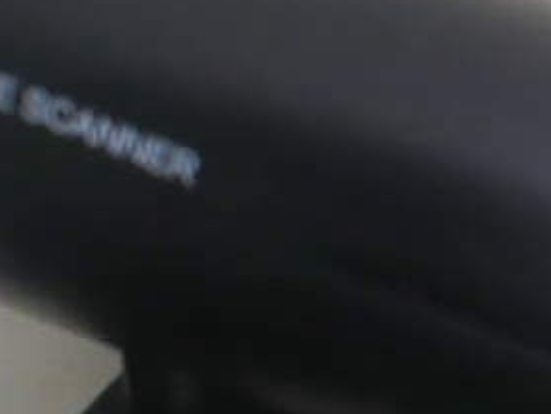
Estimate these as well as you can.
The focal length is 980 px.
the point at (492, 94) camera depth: 6.6 cm
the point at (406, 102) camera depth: 6.5 cm
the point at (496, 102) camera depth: 6.5 cm
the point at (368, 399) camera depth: 6.9 cm
